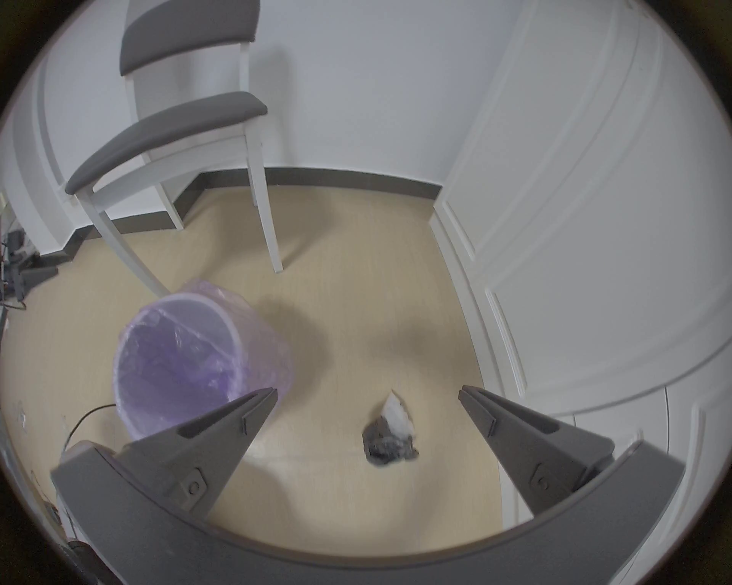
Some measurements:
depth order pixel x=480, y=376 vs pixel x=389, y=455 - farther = pixel x=480, y=376
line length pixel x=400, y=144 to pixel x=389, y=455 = 997 mm
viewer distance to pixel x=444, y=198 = 676 mm
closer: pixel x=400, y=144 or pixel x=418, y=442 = pixel x=418, y=442
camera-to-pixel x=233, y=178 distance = 713 mm
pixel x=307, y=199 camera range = 770 mm
